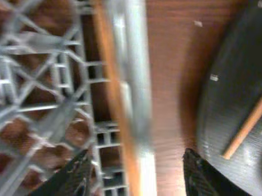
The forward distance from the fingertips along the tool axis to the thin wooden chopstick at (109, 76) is 10 centimeters.
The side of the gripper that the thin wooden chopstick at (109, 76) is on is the left.
